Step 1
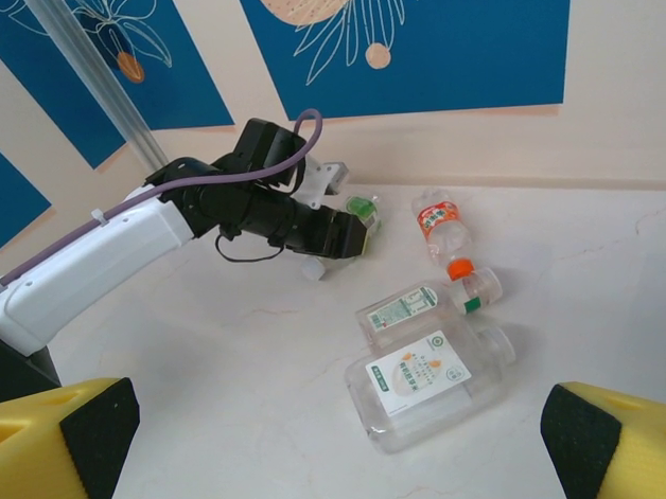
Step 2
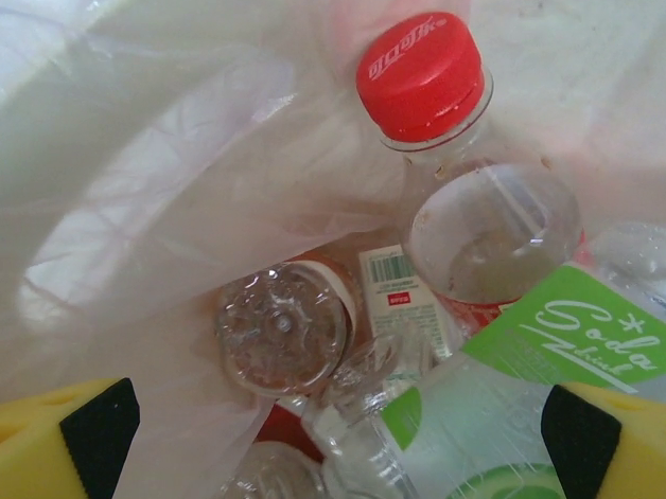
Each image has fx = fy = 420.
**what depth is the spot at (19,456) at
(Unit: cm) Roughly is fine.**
Roughly 6 centimetres.

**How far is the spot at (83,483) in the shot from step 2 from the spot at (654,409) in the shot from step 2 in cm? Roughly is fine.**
Roughly 11 centimetres.

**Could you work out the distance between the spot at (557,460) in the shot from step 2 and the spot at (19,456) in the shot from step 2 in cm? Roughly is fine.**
Roughly 10 centimetres.

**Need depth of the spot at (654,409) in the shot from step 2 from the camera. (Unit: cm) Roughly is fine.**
Roughly 8 centimetres.

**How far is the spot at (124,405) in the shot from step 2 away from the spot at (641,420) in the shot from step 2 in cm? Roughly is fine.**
Roughly 10 centimetres.

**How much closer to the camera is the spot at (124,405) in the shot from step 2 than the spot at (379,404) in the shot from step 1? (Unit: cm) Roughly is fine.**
30 centimetres.

